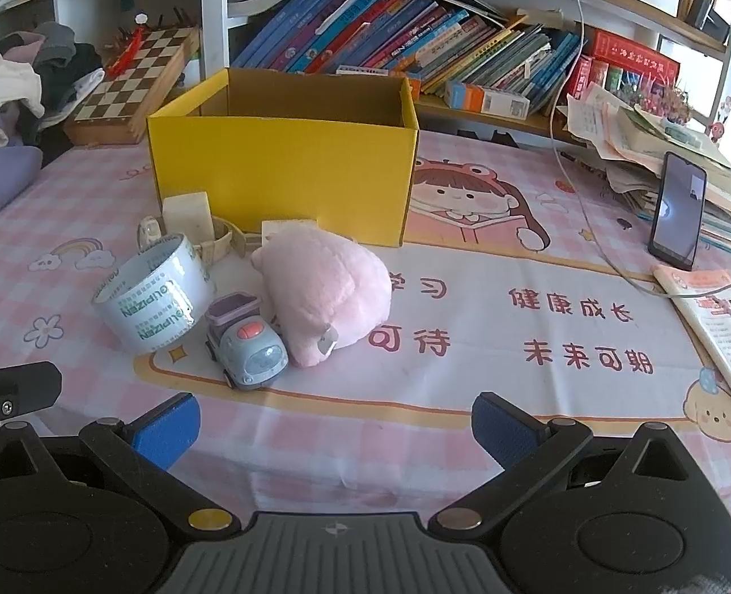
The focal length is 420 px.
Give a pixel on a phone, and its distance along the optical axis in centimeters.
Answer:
(680, 213), 44.8 centimeters

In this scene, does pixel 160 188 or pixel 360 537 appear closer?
pixel 360 537

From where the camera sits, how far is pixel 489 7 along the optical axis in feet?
2.03

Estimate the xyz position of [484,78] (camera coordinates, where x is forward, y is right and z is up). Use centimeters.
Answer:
(67.5, 22.3, 39.3)

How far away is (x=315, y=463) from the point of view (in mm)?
232

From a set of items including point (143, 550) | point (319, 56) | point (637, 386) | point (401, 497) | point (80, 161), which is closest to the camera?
point (143, 550)

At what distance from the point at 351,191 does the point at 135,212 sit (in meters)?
0.24

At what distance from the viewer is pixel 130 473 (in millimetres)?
62

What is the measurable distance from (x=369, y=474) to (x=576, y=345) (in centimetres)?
20.8

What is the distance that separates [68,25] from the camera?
24.09 inches

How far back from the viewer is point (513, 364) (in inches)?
11.96

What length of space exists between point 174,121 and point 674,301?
0.54 m

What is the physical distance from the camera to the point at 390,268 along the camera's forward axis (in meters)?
0.38

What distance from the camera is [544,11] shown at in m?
0.63

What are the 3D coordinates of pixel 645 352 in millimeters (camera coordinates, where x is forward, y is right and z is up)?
(327, 260, -51)

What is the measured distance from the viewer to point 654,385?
298 millimetres

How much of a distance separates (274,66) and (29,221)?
1.689 ft

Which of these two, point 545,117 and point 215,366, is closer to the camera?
point 215,366
